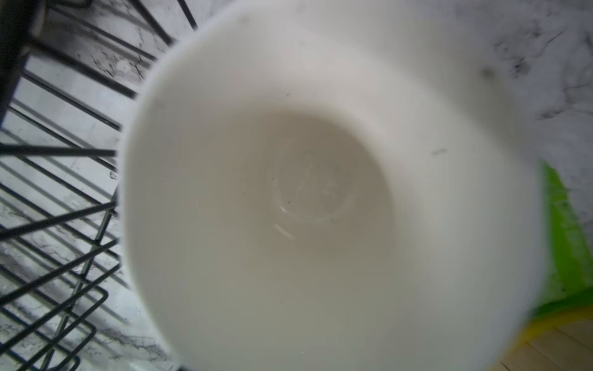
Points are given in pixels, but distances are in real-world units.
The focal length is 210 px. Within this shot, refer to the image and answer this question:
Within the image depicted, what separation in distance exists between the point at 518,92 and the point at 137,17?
0.284m

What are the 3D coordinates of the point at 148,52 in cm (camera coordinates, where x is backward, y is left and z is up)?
(-16.4, 11.2, 9.4)

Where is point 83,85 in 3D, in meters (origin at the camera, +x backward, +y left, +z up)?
(-0.171, 0.171, 0.073)

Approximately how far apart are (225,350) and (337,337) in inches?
2.54

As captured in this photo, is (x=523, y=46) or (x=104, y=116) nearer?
(x=523, y=46)

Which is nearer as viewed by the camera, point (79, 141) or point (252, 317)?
point (252, 317)

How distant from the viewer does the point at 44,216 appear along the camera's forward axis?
0.174 m

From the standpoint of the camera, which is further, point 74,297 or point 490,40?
point 74,297

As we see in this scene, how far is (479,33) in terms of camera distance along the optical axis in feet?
0.461

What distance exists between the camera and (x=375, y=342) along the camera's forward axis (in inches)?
4.19

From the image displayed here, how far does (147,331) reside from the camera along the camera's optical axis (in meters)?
0.164

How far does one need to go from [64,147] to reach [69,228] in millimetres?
63

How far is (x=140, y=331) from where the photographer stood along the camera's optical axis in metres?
0.164

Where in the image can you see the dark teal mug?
(320, 192)

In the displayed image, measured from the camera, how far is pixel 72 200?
17.1 cm

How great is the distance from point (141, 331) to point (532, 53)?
1.105 feet

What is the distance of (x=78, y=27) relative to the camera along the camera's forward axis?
173 mm

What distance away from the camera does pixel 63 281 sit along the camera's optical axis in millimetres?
172
